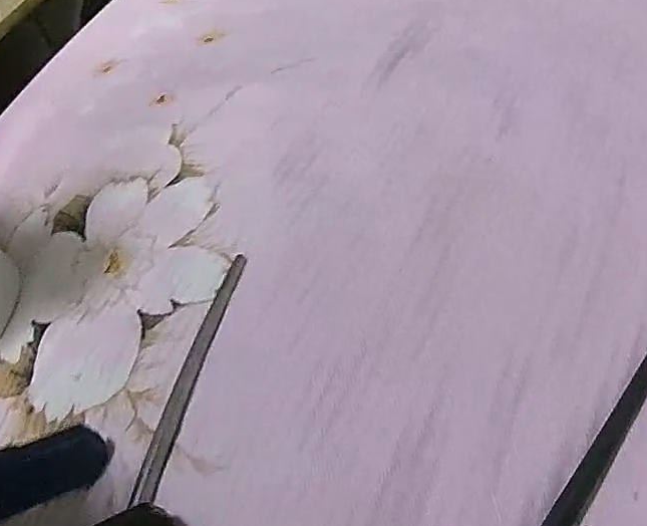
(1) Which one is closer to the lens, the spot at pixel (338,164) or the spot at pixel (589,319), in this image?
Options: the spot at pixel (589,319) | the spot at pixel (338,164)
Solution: the spot at pixel (589,319)
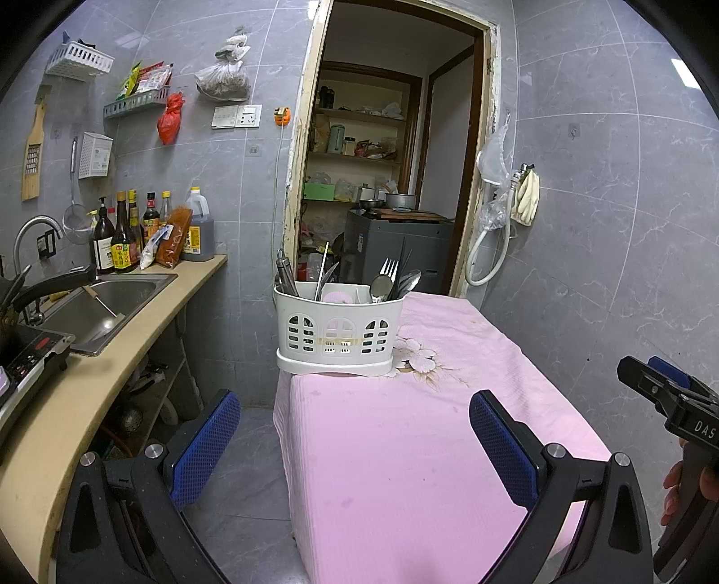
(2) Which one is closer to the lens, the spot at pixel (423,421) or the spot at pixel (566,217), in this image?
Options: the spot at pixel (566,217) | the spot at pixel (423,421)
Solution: the spot at pixel (423,421)
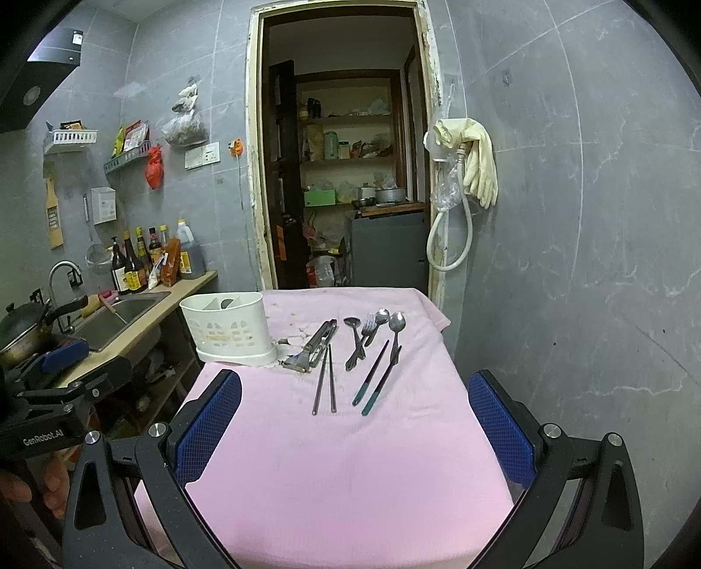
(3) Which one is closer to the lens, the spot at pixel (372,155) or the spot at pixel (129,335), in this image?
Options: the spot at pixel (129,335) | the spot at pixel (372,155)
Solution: the spot at pixel (129,335)
